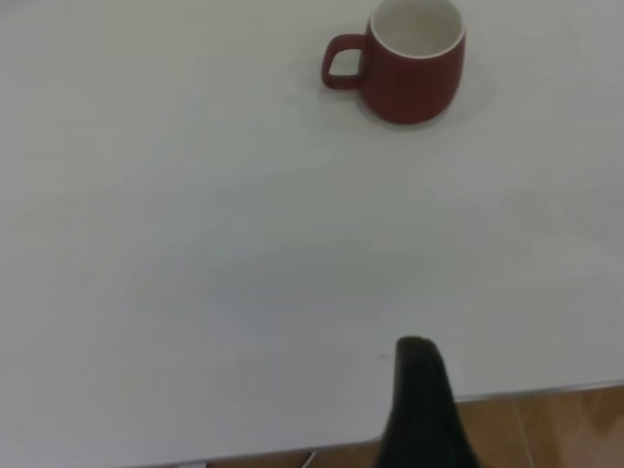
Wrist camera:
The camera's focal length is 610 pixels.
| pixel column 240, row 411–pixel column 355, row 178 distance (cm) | 21 |
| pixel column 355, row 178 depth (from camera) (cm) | 52 |
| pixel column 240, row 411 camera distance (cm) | 43 |
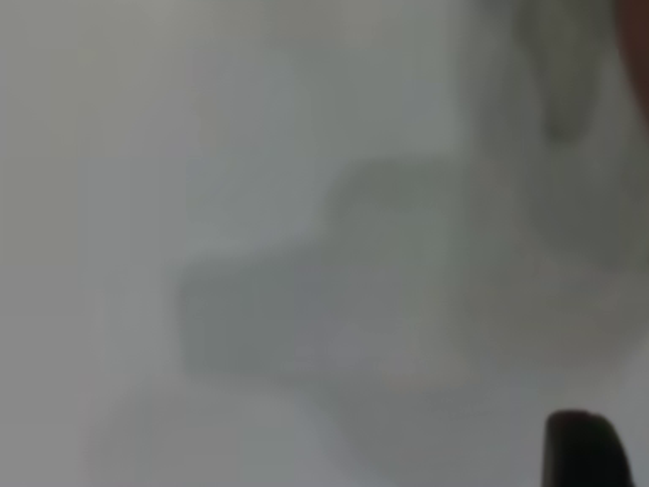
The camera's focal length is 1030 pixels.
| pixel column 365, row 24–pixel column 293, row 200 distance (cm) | 3 |
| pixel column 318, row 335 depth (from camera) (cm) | 18 |
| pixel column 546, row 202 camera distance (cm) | 17 |
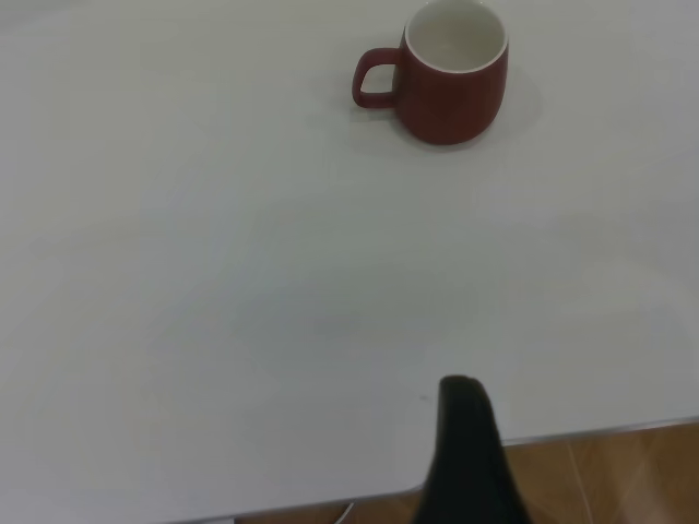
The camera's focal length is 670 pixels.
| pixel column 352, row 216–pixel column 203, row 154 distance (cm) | 14 |
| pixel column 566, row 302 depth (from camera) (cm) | 48 |
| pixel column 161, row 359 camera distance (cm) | 47 |
